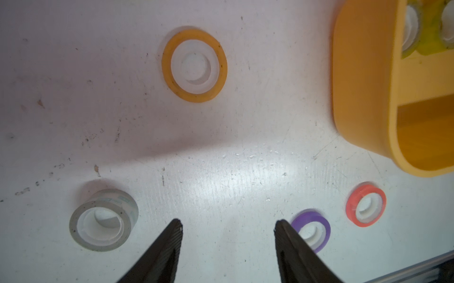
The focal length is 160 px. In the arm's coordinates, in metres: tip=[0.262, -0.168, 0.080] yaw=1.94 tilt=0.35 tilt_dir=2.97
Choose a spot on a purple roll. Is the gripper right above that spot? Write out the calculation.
Purple roll: pixel (311, 216)
Going straight down, the gripper lands at: (214, 180)
Offset right in the image ~ 0.113 m
Offset up in the image ~ -0.049 m
Image right, in the arm's axes = (cos(yaw), sin(yaw)) = (cos(1.94), sin(1.94)) = (-0.361, 0.933)
Image up, in the arm's axes = (-sin(yaw), cos(yaw)) = (-0.933, -0.361)
Move = offset right * image right + offset up * image up = 0.113 * (-0.361, 0.933) + (-0.049) * (-0.933, -0.361) = (0.005, 0.123) m
Goal = tip + move = (0.262, -0.168) + (0.005, 0.123) = (0.267, -0.045) m
Length of the move = sqrt(0.005**2 + 0.123**2) = 0.123 m
Lined up (within 0.02 m)? 0.123 >= 0.02, so no
